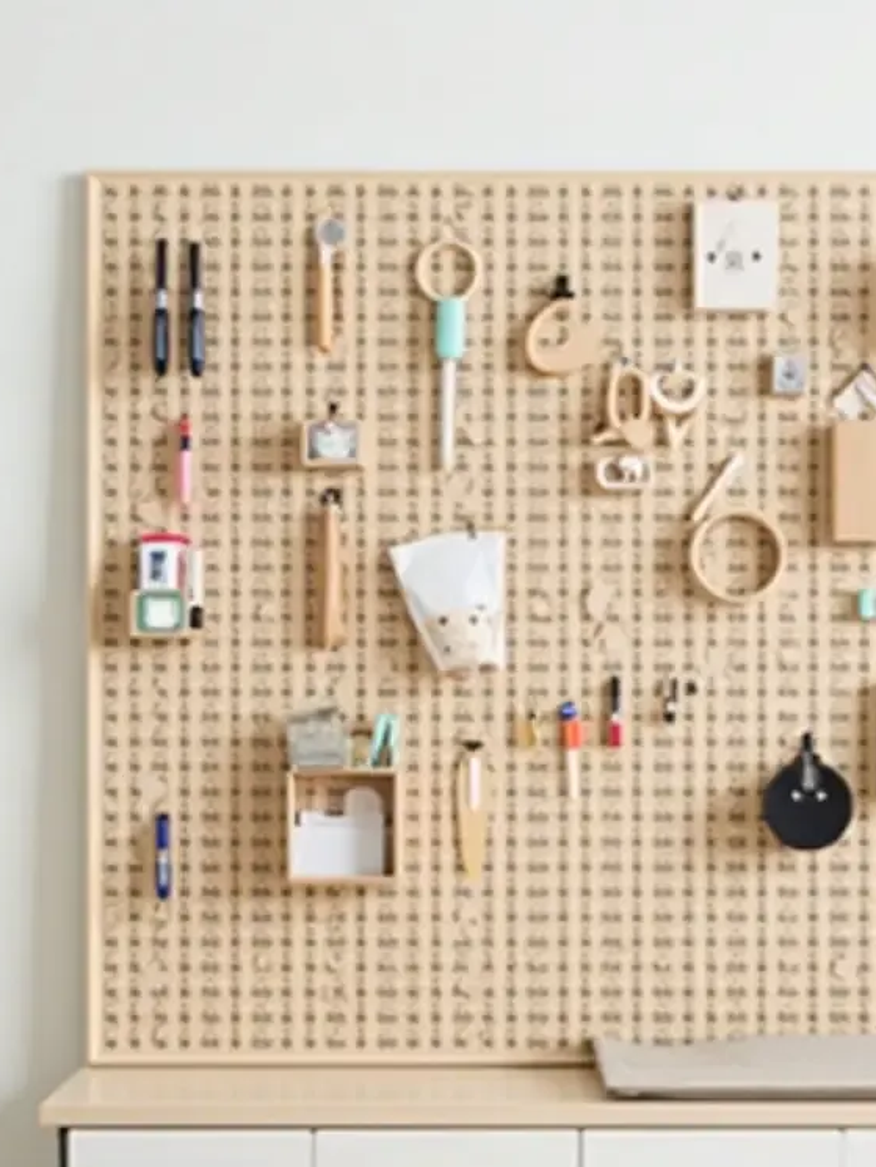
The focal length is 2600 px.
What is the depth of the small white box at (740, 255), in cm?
433.2
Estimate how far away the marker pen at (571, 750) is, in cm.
434.4
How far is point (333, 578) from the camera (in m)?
4.305
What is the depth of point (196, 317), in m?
4.293
